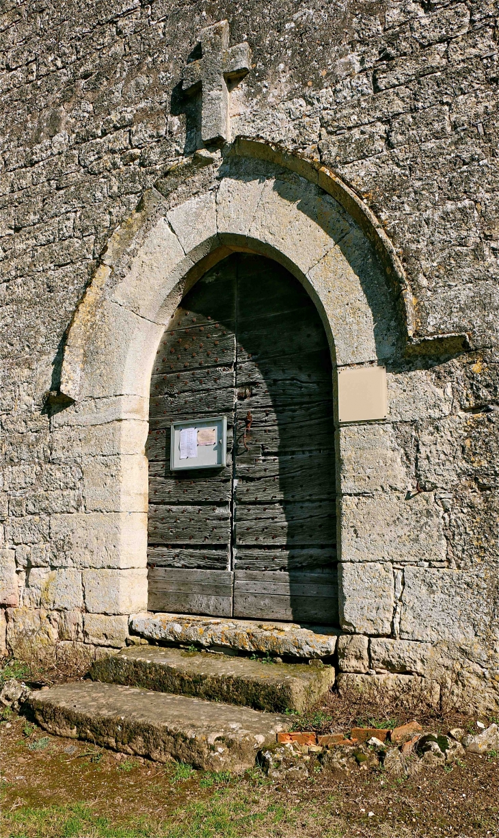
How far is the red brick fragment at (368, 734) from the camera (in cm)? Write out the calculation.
Edges: (350, 733), (387, 735)
Physical size ~ 17.2 cm
Size in the image = sqrt((387 - 350)**2 + (735 - 733)**2) = 37 px
Focal length ~ 660 px
Depth = focal length * physical size / size in the image = 660 * 17.2 / 37 = 306.8 cm
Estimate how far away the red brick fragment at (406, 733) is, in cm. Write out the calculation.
Edges: (390, 738), (422, 726)
Physical size ~ 15.6 cm
Size in the image = sqrt((422 - 390)**2 + (738 - 726)**2) = 34 px
Depth = focal length * physical size / size in the image = 660 * 15.6 / 34 = 302.8 cm
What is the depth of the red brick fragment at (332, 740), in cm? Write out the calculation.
Edges: (317, 741), (344, 738)
Physical size ~ 12.6 cm
Size in the image = sqrt((344 - 317)**2 + (741 - 738)**2) = 27 px
Depth = focal length * physical size / size in the image = 660 * 12.6 / 27 = 308.0 cm
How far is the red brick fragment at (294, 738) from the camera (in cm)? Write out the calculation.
Edges: (276, 738), (316, 738)
Physical size ~ 18.4 cm
Size in the image = 316 - 276 = 40 px
Depth = focal length * physical size / size in the image = 660 * 18.4 / 40 = 303.6 cm
